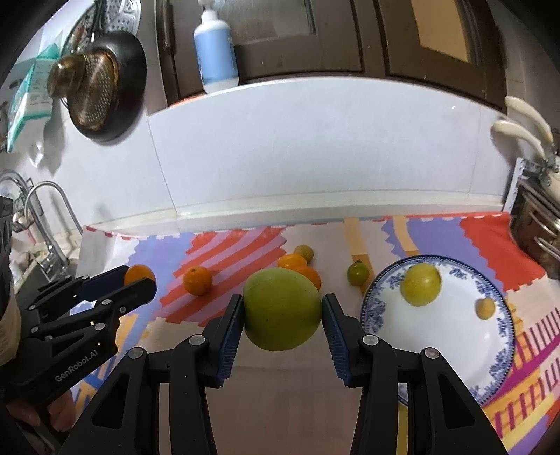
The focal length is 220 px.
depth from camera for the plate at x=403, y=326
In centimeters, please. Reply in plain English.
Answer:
Measured from the camera, the plate at x=403, y=326 is 19.5 centimeters away.
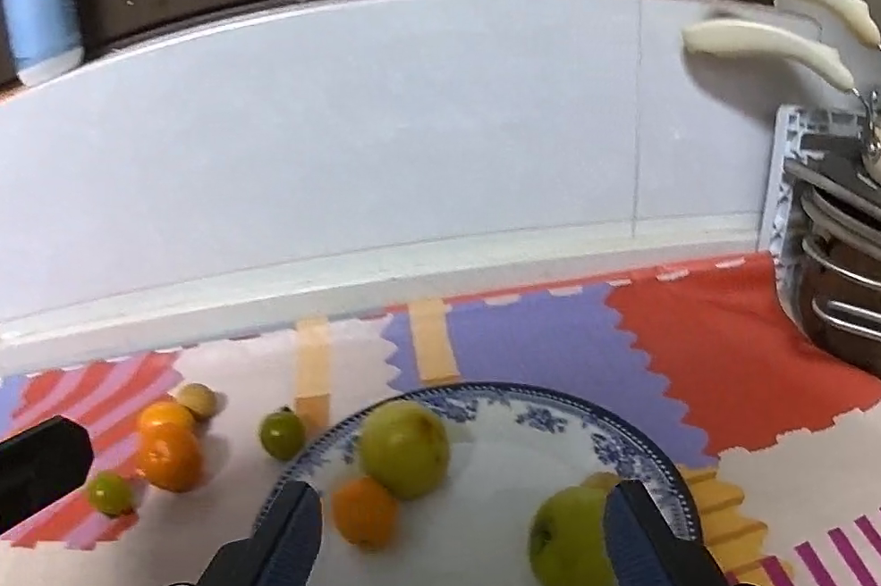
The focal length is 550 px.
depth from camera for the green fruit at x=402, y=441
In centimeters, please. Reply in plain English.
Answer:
Measured from the camera, the green fruit at x=402, y=441 is 26.5 centimeters away.
